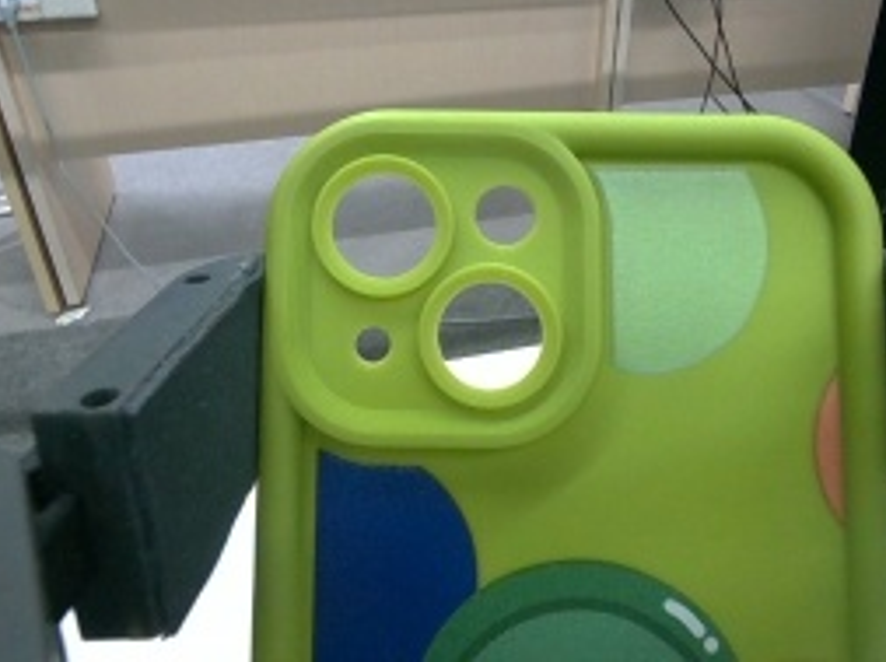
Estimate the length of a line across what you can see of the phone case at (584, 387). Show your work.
Actual span ≈ 7.3 cm
Endpoints: (267, 387), (884, 387)
Apparent span = 884 − 267 = 617 px
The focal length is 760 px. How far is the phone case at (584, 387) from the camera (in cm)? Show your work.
Distance = focal length × actual span / apparent span = 760 × 7.3 / 617 = 9.0 cm
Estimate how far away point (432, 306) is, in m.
0.09
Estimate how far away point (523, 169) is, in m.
0.09
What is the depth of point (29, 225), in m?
1.43
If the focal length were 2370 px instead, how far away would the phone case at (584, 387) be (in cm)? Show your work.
Distance = focal length × actual span / apparent span = 2370 × 7.3 / 617 = 28.0 cm
